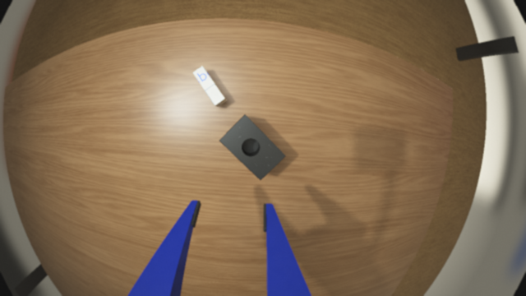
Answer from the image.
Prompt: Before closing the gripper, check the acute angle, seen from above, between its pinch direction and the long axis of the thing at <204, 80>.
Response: around 55°

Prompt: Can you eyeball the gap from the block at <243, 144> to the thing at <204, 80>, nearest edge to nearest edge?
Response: around 3.0 centimetres

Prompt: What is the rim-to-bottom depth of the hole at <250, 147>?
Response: around 2.3 centimetres

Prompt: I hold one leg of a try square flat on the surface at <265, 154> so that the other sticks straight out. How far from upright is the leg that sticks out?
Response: around 0°

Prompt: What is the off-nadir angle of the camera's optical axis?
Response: around 10°

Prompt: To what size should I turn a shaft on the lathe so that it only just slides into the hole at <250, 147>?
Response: around 1.9 centimetres

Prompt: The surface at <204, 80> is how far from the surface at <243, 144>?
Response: around 9.0 centimetres

